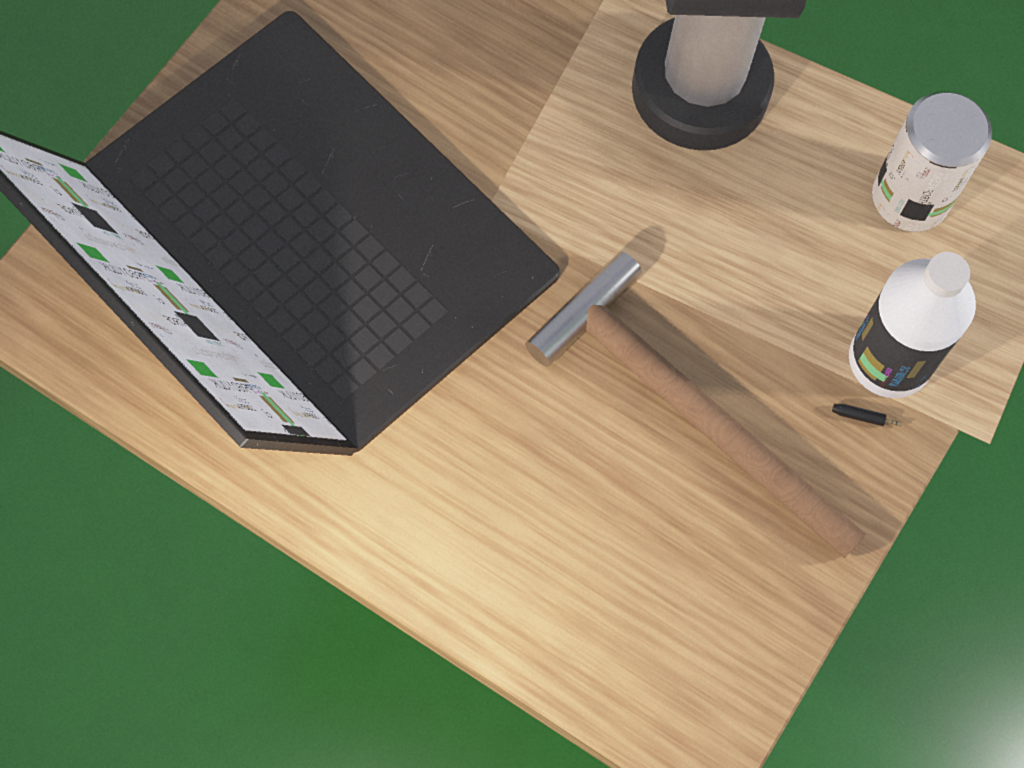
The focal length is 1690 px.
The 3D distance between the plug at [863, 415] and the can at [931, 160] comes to 0.20 m.
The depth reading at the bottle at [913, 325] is 1.23 m.
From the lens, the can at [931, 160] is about 1.29 m away.
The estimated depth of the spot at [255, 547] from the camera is 2.17 m.
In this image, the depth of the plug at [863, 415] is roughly 1.33 m.
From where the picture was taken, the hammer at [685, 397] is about 1.31 m away.
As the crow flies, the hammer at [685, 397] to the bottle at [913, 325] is 0.19 m.
